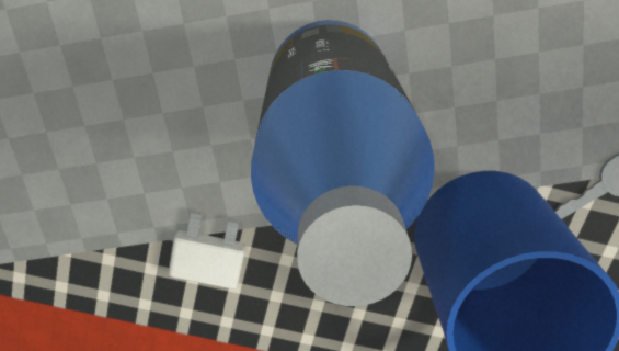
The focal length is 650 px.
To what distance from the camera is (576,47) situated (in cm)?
34.9

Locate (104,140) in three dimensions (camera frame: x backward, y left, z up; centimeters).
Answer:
(-36.5, 11.6, 1.9)

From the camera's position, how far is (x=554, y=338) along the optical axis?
338 mm

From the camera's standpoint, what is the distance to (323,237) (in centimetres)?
16.9

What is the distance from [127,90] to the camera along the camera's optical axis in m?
0.355

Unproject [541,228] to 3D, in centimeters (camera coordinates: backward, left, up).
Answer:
(-30.6, -10.7, -2.5)

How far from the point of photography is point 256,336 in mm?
416

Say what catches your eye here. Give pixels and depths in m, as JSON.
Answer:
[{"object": "plug", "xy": [207, 255], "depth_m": 0.378}, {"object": "bottle", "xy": [340, 160], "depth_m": 0.192}, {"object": "key", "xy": [612, 180], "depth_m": 0.374}, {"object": "mug", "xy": [519, 303], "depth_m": 0.375}]

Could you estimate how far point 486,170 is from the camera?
37.4cm

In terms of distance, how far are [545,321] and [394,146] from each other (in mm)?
199

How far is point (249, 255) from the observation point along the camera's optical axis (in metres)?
0.394

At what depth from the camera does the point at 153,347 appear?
1.428 m
